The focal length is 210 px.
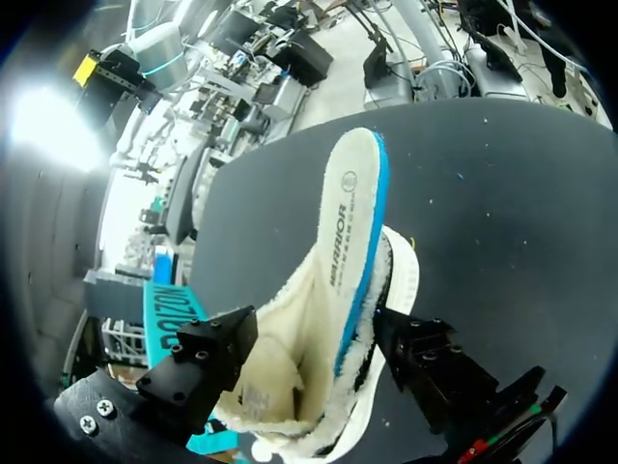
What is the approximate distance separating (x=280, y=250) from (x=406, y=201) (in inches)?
6.46

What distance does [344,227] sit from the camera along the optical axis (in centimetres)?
10.5

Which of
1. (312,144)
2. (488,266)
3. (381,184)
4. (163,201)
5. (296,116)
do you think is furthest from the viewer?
(163,201)

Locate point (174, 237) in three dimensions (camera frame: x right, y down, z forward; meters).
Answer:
(-0.880, -0.003, 1.062)

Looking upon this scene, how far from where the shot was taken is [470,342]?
100 mm

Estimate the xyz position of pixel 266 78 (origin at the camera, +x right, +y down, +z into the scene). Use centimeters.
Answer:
(-76.0, -247.7, 240.5)

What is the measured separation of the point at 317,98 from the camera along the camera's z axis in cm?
157.8

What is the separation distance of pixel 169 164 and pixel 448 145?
13.695 feet

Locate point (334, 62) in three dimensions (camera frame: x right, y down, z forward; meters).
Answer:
(0.210, -1.863, 1.566)

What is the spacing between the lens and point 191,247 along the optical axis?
44.19 inches

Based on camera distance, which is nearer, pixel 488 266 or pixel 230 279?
pixel 488 266

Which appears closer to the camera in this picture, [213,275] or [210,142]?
[213,275]

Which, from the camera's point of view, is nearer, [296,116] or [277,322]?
[277,322]

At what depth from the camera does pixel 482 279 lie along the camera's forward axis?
106mm

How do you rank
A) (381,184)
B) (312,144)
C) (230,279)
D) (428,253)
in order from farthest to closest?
(230,279) > (312,144) > (428,253) > (381,184)

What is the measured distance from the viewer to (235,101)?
3.005 metres

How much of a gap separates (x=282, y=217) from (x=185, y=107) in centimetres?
370.5

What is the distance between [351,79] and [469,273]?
1845 millimetres

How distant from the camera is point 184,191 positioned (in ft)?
3.510

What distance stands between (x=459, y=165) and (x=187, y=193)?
1238 millimetres

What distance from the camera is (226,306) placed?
0.340m

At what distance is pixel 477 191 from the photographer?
11.8 cm

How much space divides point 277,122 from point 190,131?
241.3cm
